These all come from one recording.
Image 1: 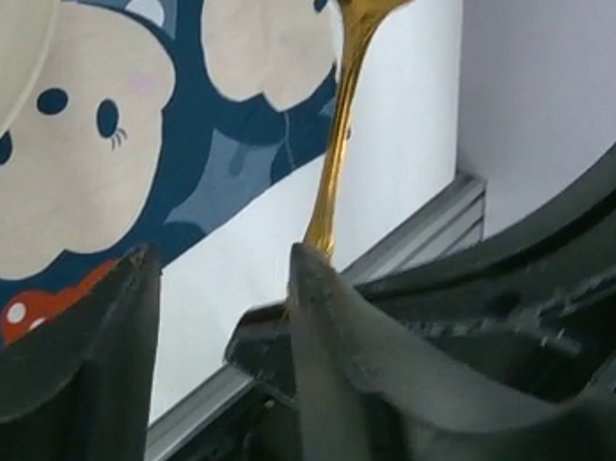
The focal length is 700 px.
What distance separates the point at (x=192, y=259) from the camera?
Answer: 409mm.
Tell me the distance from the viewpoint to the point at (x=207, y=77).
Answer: 360mm.
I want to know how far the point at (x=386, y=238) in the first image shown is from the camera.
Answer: 591mm.
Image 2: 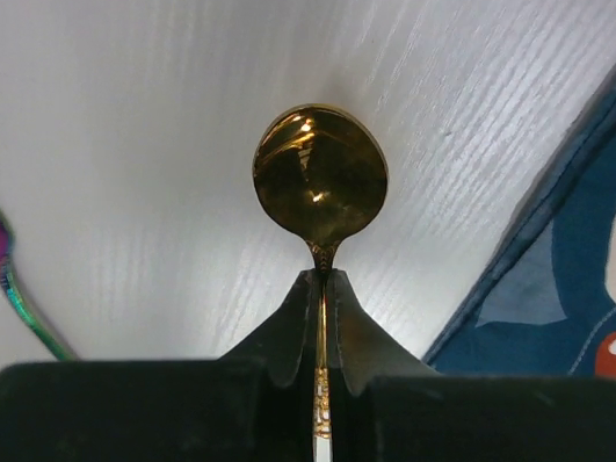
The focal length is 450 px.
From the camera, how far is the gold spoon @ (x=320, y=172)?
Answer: 123mm.
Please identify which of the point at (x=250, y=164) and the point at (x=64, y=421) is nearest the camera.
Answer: The point at (x=64, y=421).
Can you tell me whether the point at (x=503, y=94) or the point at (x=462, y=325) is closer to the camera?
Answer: The point at (x=503, y=94).
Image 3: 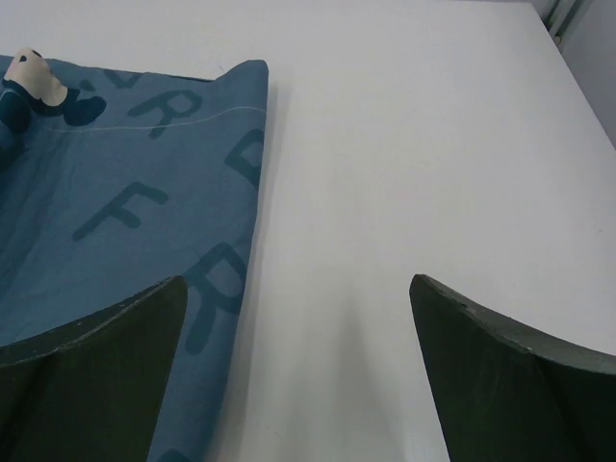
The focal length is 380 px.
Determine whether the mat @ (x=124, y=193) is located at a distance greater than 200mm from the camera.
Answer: Yes.
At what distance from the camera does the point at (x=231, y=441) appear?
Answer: 190mm.
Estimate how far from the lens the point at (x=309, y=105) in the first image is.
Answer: 436mm.
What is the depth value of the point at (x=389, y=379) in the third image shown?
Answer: 207mm.
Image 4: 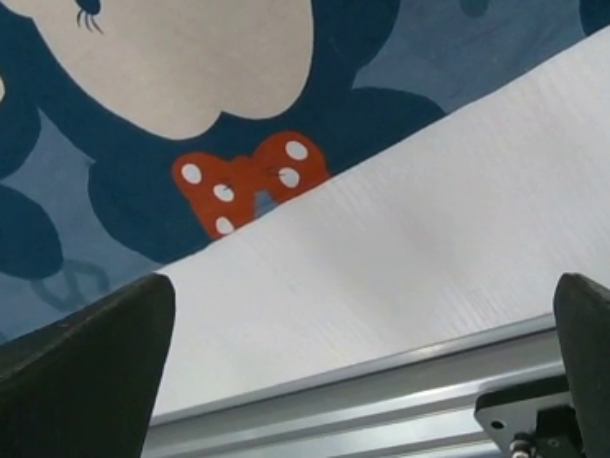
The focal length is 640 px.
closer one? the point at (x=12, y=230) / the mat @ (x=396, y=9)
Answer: The mat @ (x=396, y=9).
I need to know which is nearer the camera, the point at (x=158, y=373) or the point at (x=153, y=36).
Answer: The point at (x=158, y=373).
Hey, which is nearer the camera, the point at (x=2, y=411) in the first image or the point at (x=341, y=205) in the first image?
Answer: The point at (x=2, y=411) in the first image.
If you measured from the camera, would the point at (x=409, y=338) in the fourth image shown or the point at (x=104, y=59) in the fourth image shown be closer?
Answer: The point at (x=104, y=59) in the fourth image shown.
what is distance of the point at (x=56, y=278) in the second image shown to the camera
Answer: 174mm.
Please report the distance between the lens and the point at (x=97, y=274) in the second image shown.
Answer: 170mm.
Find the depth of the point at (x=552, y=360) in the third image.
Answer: 73mm.
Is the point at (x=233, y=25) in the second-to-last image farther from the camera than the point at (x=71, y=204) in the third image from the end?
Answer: Yes.
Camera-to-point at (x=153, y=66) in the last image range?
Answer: 264mm.
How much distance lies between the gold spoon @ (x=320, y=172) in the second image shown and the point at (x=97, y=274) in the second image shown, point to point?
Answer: 100mm.
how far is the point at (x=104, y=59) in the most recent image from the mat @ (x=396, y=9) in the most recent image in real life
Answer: 126mm.
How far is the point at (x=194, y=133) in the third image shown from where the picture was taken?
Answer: 300mm.
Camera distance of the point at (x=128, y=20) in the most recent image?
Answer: 254mm.
